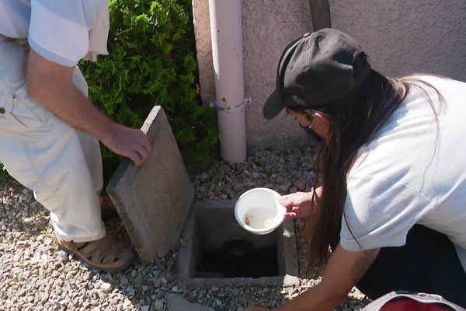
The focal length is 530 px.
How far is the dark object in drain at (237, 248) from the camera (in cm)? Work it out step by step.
Edges: (222, 248), (252, 248)
Actual span ≈ 18.0 cm
Span in the image = 252 − 222 = 30 px
Depth = focal length × actual span ÷ span in the image = 530 × 18.0 ÷ 30 = 318.0 cm
